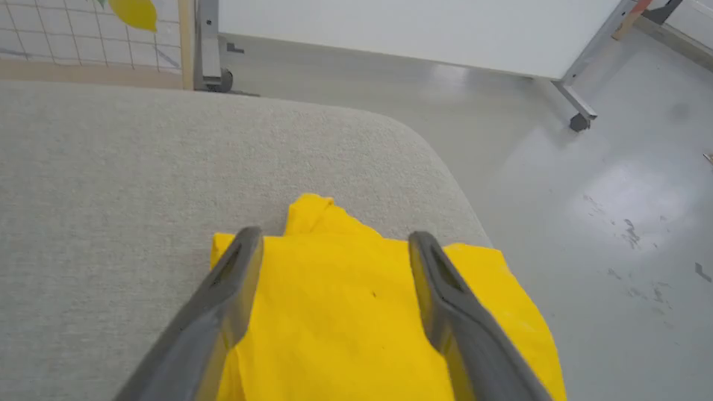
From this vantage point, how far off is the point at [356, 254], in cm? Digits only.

22

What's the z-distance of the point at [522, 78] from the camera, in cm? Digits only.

141

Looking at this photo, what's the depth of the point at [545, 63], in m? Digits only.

1.24

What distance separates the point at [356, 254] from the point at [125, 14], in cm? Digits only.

70

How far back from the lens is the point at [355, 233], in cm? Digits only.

24

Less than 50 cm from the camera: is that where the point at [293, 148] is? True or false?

true

